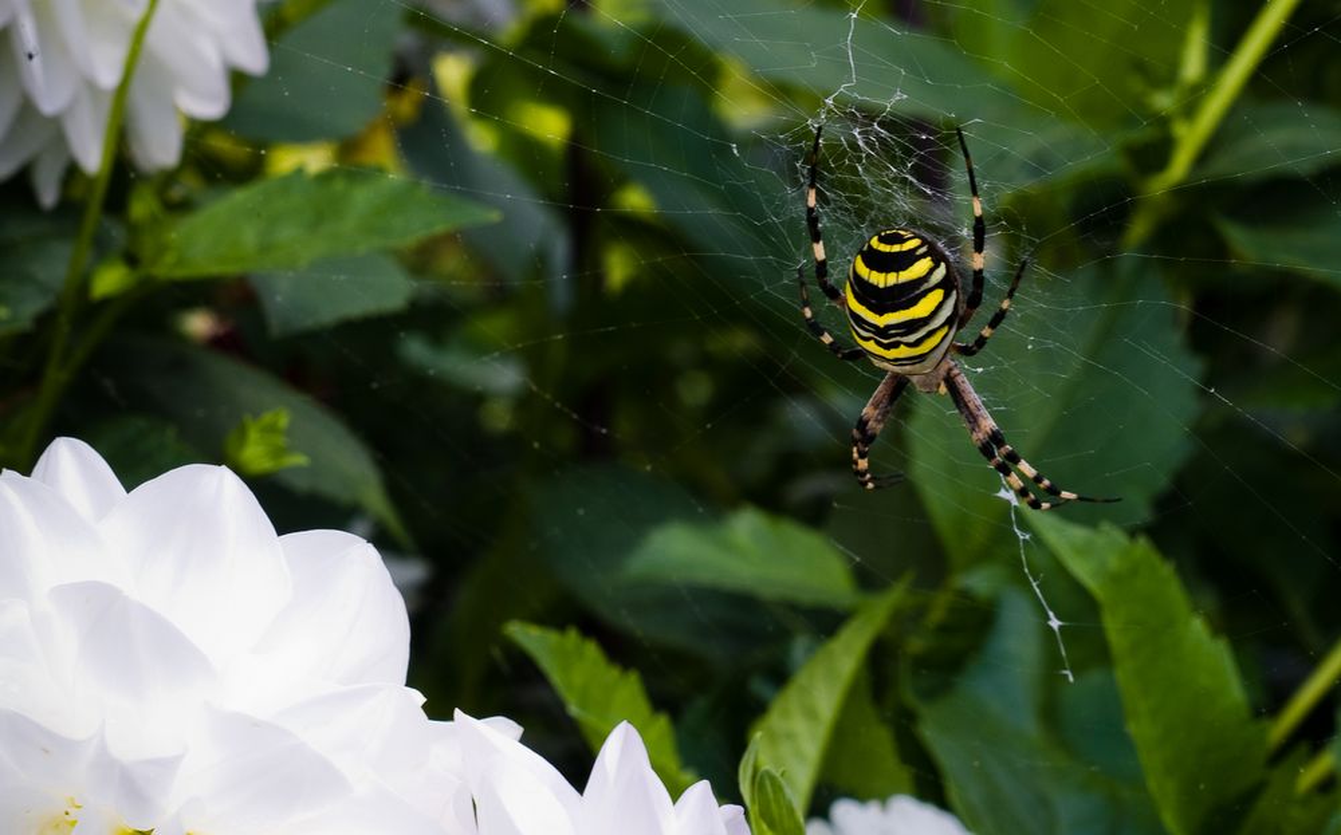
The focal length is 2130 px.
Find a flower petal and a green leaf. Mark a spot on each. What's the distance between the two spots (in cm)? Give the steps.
Flower petal: pixel (201, 556), depth ≈ 23.9 cm
Green leaf: pixel (307, 223), depth ≈ 32.7 cm
Gap across the image ≈ 4.6 cm
Depth gap = 32.7 - 23.9 = 8.8 cm
Total distance = sqrt(gap across the image^2 + depth gap^2) = sqrt(4.6^2 + 8.8^2) = 9.9 cm
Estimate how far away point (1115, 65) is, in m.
0.40
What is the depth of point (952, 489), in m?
0.39
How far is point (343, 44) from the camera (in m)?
0.39
